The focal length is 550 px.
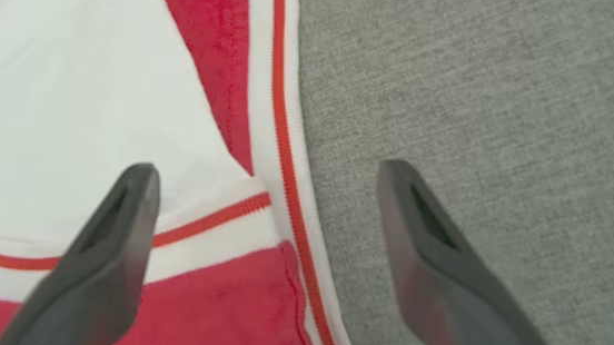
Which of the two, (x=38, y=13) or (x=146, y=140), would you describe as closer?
(x=146, y=140)

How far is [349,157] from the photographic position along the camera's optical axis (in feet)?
0.510

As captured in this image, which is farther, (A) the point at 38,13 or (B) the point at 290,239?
(A) the point at 38,13

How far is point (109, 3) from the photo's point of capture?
0.171 meters

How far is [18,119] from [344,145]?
0.111m

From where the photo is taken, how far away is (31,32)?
18.2cm

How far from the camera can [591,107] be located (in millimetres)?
145

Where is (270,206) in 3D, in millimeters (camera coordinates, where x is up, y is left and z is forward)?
(-9, 9, 141)

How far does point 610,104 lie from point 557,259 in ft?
0.135

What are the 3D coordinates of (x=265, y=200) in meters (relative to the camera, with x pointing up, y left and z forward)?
(-0.007, 0.011, 0.141)

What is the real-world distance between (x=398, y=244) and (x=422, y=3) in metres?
0.091

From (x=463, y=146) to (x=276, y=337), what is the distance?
0.069m

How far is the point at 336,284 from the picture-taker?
15.1 centimetres

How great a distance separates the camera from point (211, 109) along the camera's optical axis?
0.162 metres

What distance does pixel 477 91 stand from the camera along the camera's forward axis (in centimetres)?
15.1

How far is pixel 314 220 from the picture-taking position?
0.152 m

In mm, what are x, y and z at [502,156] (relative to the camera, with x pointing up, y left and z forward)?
(4, -50, 148)

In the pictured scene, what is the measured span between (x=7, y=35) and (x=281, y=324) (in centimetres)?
14.1

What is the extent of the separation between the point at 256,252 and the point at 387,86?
5.9 cm

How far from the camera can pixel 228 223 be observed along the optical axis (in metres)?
0.142
